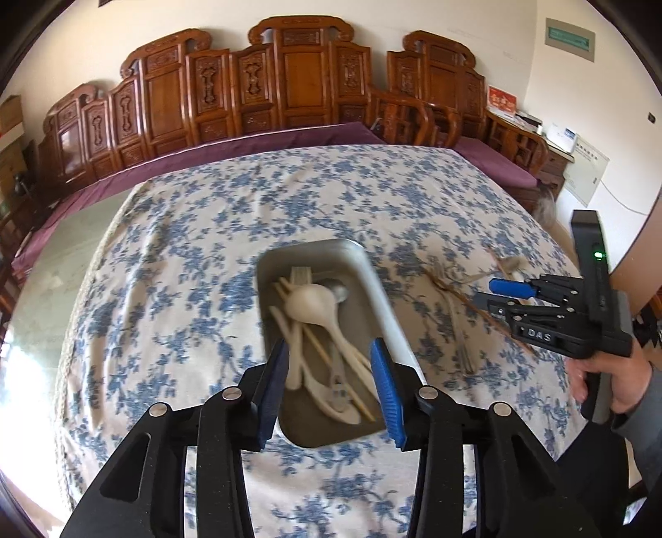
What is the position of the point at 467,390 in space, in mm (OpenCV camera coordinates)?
(149, 119, 230)

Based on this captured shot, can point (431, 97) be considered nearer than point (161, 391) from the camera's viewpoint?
No

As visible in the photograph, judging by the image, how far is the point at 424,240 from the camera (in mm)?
385

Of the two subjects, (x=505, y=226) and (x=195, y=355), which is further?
(x=505, y=226)

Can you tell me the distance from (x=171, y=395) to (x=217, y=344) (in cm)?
8.2

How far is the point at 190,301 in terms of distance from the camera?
0.29m

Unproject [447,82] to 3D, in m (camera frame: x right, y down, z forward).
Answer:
(0.690, -1.173, 1.040)

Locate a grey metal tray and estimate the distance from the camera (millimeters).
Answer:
[382, 306], 250 millimeters

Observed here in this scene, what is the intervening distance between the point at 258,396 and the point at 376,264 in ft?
0.94

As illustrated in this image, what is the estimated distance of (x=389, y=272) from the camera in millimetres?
337

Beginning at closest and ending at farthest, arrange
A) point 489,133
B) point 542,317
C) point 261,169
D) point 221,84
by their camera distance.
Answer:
point 542,317, point 261,169, point 221,84, point 489,133

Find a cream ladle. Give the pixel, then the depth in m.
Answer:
[310, 304], 0.267 m

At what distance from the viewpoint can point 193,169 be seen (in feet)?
1.81

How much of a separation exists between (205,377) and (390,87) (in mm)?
1476

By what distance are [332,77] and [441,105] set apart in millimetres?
585

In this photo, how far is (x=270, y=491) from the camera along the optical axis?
6.50 inches

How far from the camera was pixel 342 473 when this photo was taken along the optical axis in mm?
181

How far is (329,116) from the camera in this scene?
109.8 cm

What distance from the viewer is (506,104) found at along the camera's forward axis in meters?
1.11
